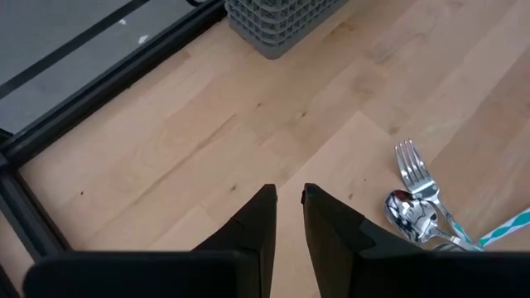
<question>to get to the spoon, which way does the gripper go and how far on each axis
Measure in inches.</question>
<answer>Right by 4.7 inches, then down by 3.1 inches, then forward by 4.4 inches.</answer>
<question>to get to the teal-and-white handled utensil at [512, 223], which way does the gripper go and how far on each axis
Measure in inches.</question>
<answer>Right by 8.6 inches, then down by 3.6 inches, then forward by 4.5 inches.</answer>
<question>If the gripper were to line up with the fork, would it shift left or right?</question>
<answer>Right.</answer>
